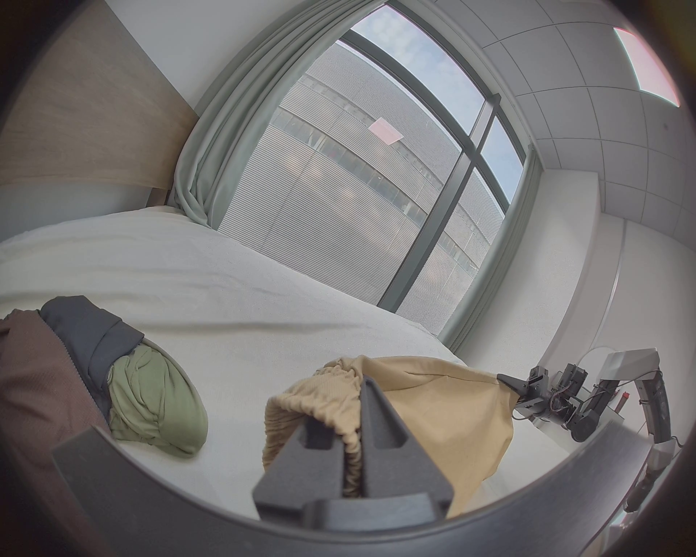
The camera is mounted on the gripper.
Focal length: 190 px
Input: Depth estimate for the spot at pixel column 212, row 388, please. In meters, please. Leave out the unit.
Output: 0.196
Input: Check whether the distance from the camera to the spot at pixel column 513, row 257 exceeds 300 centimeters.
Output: no
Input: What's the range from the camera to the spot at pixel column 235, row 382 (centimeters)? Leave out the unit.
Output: 23.0
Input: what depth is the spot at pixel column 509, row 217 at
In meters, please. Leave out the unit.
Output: 1.503
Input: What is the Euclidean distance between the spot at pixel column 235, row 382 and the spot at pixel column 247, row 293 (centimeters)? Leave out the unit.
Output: 30.4
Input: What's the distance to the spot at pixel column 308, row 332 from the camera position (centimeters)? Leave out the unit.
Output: 48.7
